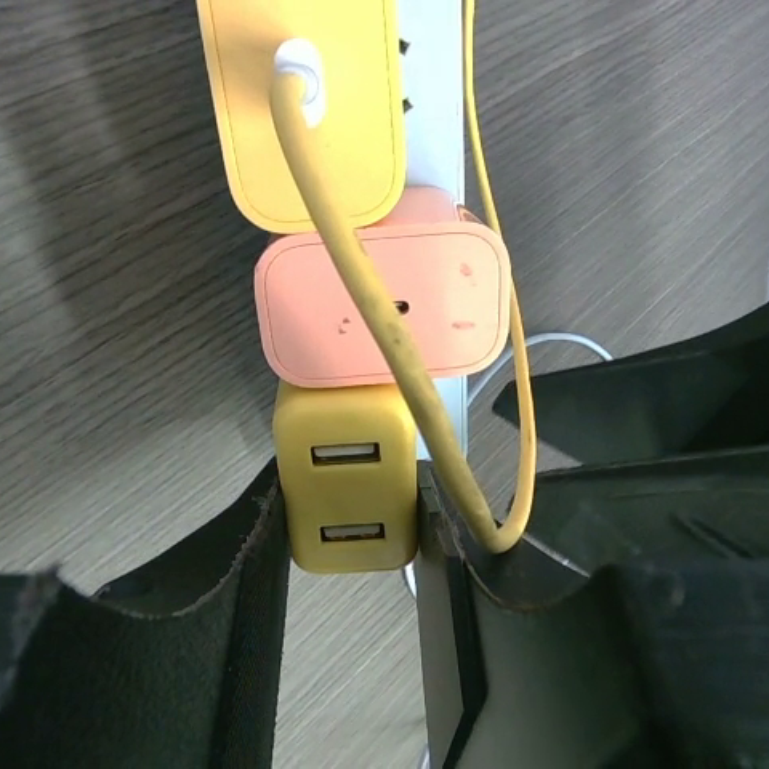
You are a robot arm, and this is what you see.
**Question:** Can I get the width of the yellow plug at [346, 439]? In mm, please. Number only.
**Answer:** 25

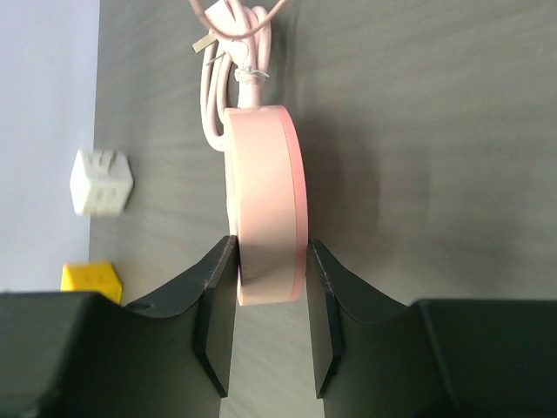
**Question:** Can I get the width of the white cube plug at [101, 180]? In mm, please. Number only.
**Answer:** 78

